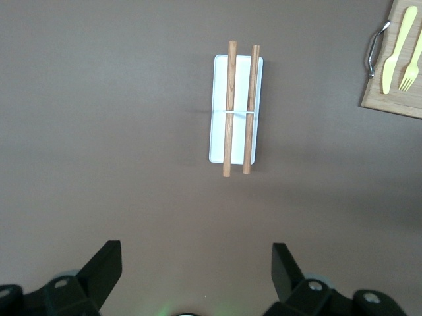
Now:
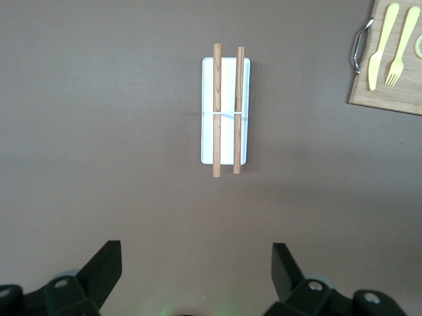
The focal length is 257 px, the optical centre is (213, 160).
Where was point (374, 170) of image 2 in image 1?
[383, 175]
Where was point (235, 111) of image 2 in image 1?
[248, 111]
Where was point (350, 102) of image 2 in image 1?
[362, 105]
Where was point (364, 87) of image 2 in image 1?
[377, 90]
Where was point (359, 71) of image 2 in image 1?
[373, 74]
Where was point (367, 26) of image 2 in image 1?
[384, 29]
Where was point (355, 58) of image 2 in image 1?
[370, 60]
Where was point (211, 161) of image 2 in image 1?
[220, 160]
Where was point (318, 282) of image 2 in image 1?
on the gripper
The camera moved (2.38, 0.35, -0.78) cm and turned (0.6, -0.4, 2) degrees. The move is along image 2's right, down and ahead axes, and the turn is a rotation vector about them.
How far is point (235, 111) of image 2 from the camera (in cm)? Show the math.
In image 1: (248, 111)
Lens distortion: small
Without the rotation = (248, 111) rotated by (-0.6, 0.4, -2) degrees = (248, 113)
Parallax in x = 248 − 235 = 13 px
Pixels from centre = 248 − 213 = 35 px
Depth = (focal length × move right − pixels from centre × move ahead) / parallax = (257 × 2.38 − 35 × (-0.78)) / 13 = (611.66 − (-27.3)) / 13 = 638.96 / 13 = 49.2 cm
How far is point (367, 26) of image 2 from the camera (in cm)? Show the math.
In image 1: (384, 29)
Lens distortion: small
Without the rotation = (384, 29) rotated by (-0.6, 0.4, -2) degrees = (381, 26)
Parallax in x = 381 − 367 = 14 px
Pixels from centre = 381 − 213 = 168 px
Depth = (focal length × move right − pixels from centre × move ahead) / parallax = (257 × 2.38 − 168 × (-0.78)) / 14 = (611.66 − (-131.04)) / 14 = 742.7 / 14 = 53.1 cm
